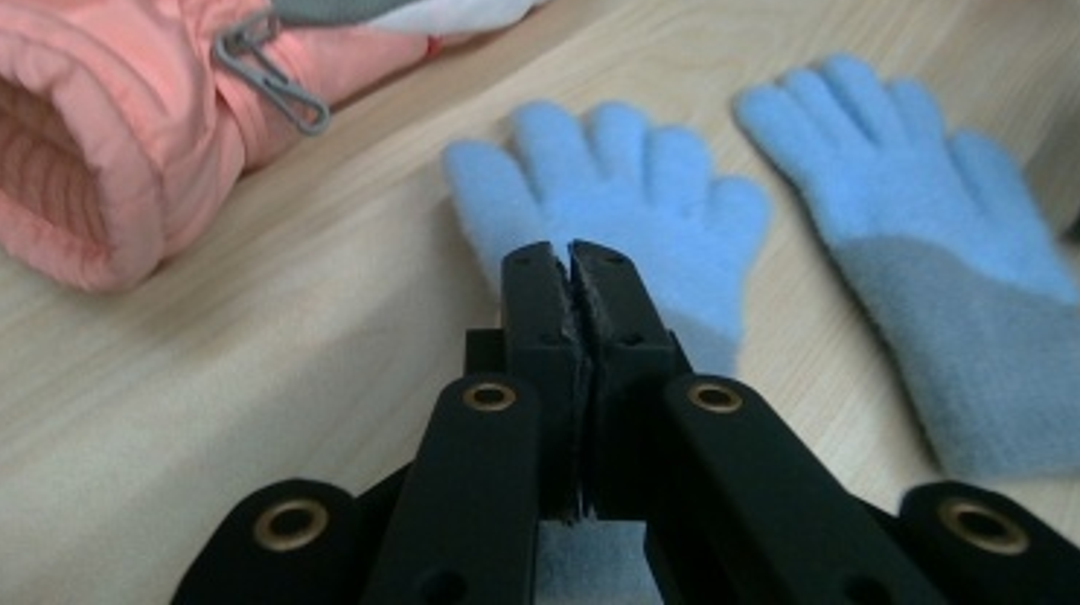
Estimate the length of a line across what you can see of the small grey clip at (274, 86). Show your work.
Real size ≈ 2.3 cm
Edge pixels: (240, 25), (297, 126)
Size in the image = sqrt((297 - 240)^2 + (126 - 25)^2) = 116 px
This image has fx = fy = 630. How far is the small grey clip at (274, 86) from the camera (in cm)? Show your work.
Depth = focal length * real size / size in the image = 630 * 2.3 / 116 = 12.5 cm
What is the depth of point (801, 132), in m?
0.193
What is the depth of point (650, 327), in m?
0.085
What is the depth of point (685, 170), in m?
0.179
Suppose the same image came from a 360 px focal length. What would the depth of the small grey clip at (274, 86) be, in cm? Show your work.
Depth = focal length * real size / size in the image = 360 * 2.3 / 116 = 7.1 cm
